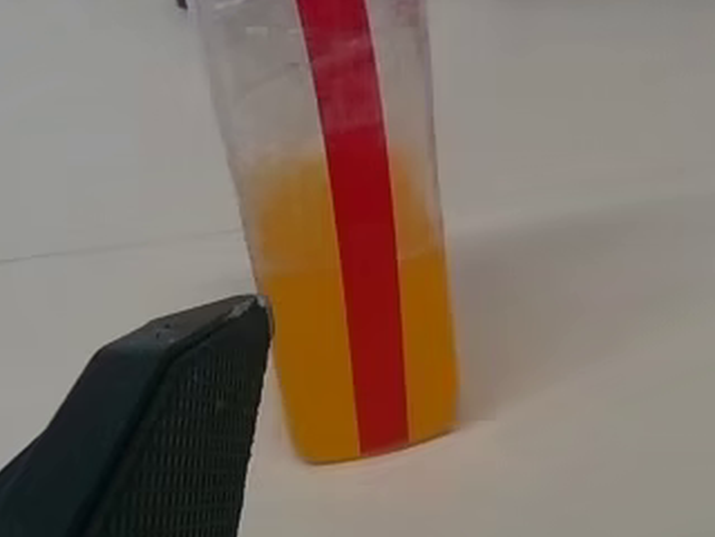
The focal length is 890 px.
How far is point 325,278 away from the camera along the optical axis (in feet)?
0.623

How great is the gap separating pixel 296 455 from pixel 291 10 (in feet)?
0.360

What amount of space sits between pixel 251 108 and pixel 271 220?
0.024 m

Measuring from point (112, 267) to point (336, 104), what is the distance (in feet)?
0.503

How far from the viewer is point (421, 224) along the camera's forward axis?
18.8cm

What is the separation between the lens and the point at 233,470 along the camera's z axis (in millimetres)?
92

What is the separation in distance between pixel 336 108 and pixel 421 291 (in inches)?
1.84

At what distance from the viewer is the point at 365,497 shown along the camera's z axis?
207 mm

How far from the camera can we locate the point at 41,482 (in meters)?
0.068

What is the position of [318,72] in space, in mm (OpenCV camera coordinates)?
(-7, -37, 168)

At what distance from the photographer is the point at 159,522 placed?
0.074 metres

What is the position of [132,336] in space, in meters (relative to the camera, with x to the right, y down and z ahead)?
(-0.020, 0.006, 0.085)

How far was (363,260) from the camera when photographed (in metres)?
0.189

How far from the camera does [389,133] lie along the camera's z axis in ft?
0.578

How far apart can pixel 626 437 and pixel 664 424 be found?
0.41 inches

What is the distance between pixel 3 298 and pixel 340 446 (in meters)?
0.138

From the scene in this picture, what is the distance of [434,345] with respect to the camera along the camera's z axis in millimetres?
204

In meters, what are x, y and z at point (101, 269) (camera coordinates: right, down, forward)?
(-0.081, 0.000, 0.302)
